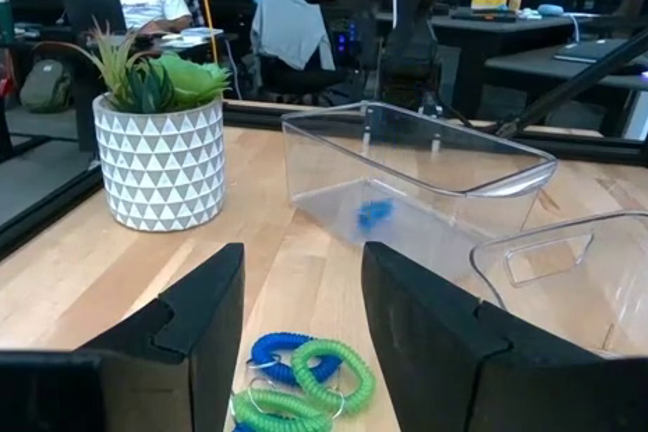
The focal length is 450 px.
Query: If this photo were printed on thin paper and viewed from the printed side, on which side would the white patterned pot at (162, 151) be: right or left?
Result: left
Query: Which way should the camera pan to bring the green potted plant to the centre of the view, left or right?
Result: left
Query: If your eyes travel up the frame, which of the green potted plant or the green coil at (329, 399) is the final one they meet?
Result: the green potted plant
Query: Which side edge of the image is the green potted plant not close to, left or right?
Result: right
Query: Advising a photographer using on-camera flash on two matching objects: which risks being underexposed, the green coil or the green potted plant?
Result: the green potted plant
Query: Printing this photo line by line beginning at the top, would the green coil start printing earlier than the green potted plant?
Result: no
